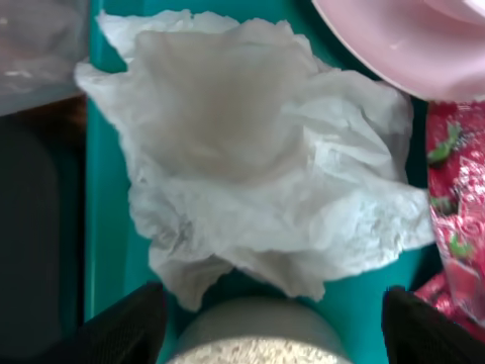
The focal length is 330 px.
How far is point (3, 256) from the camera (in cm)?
17.5
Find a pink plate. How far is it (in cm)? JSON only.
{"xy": [438, 40], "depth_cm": 13.4}
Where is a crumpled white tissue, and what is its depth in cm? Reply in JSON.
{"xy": [246, 173], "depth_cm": 12.3}
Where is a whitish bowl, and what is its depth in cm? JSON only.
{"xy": [255, 339], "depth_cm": 13.7}
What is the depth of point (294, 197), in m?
0.130
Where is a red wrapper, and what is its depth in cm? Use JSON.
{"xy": [478, 202], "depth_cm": 11.7}
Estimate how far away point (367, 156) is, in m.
0.128
